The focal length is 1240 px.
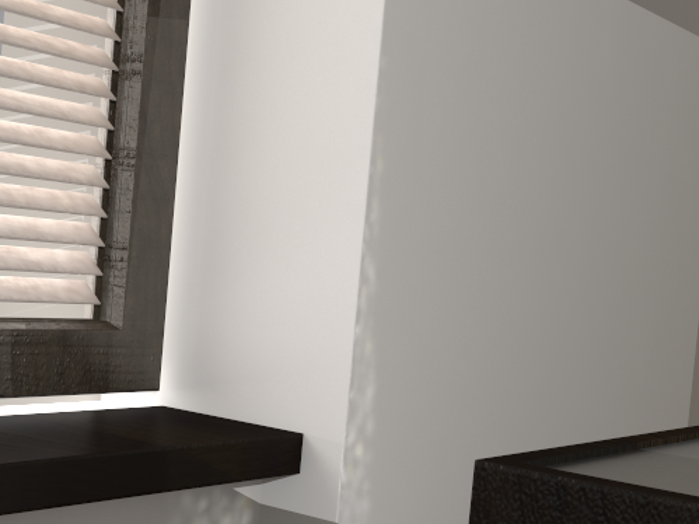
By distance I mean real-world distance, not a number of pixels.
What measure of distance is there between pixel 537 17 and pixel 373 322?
0.53m

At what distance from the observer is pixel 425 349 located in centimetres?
154

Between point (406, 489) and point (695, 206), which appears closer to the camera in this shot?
point (406, 489)

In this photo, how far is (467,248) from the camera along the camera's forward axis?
63.0 inches

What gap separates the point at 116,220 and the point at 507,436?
0.63 m

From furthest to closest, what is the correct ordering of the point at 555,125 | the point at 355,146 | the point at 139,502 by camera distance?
the point at 555,125 > the point at 355,146 > the point at 139,502

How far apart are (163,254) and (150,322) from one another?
0.09 metres

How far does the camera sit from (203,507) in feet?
4.55

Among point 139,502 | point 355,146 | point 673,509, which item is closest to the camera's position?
point 673,509

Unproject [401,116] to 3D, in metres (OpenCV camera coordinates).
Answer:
(0.06, -0.17, 1.45)

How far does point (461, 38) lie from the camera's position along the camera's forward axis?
1.55m

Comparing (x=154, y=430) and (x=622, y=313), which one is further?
(x=622, y=313)

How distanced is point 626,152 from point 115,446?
1.07 meters

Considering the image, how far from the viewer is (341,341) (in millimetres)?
1416

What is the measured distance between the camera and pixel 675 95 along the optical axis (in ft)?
6.99

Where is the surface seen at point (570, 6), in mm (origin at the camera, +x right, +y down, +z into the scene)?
(305, -354, 1786)

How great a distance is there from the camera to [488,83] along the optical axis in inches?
63.5

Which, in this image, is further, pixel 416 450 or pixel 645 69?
pixel 645 69

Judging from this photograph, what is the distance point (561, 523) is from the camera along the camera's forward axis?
1.83 feet

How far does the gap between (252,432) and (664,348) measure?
102 cm

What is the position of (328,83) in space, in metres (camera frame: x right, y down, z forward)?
(-0.03, -0.20, 1.44)

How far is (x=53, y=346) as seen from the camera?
139 centimetres

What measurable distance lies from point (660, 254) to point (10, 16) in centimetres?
112
